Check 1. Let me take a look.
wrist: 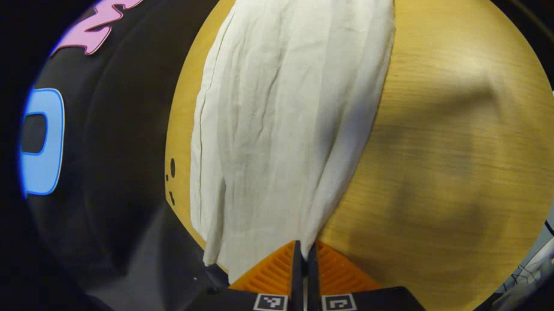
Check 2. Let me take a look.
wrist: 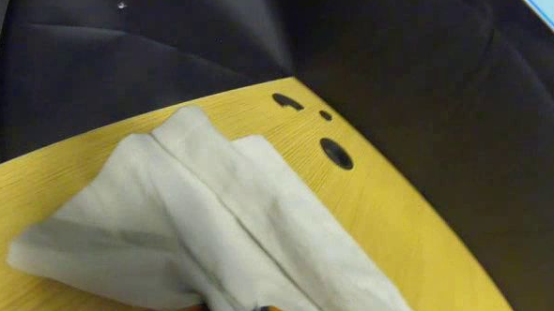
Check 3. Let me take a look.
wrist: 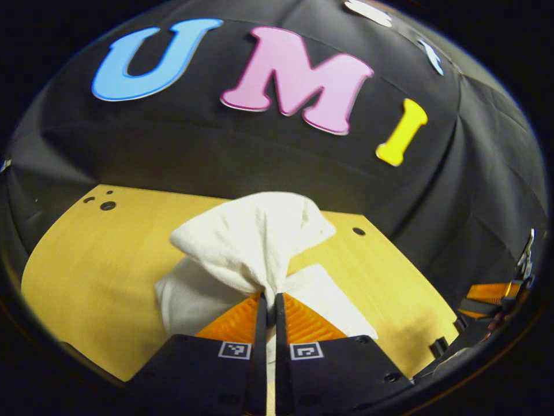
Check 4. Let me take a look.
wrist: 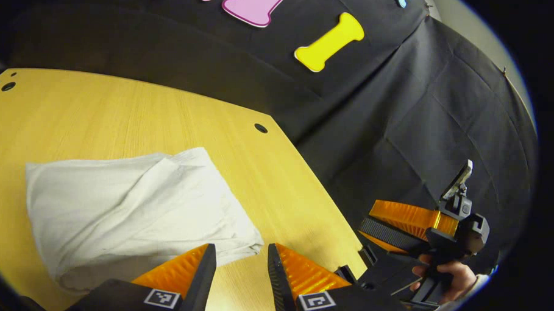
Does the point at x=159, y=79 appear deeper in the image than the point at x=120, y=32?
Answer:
Yes
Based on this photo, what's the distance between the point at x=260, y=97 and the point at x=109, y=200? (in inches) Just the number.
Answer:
23.4
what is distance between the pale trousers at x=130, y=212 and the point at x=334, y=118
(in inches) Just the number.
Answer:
30.2
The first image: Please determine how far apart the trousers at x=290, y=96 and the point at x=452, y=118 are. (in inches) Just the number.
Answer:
5.0
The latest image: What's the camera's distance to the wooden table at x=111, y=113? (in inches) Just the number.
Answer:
11.7
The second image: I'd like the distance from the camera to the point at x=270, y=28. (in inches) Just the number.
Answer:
17.7
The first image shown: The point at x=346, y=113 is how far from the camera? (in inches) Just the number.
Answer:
4.5
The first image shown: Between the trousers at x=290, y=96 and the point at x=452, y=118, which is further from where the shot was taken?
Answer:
trousers at x=290, y=96
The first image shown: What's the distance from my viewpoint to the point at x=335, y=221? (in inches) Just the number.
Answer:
4.9
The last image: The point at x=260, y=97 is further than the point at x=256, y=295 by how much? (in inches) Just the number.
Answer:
17.7
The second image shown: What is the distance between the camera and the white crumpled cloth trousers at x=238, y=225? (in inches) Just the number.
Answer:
6.4
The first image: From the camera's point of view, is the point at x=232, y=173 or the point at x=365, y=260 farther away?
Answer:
point at x=232, y=173
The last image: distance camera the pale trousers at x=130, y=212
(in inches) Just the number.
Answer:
7.3
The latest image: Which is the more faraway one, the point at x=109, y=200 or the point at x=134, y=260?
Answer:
point at x=109, y=200
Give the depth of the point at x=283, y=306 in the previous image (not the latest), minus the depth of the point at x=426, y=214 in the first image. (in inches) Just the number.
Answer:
1.3
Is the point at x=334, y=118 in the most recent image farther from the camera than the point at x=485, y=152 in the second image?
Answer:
Yes
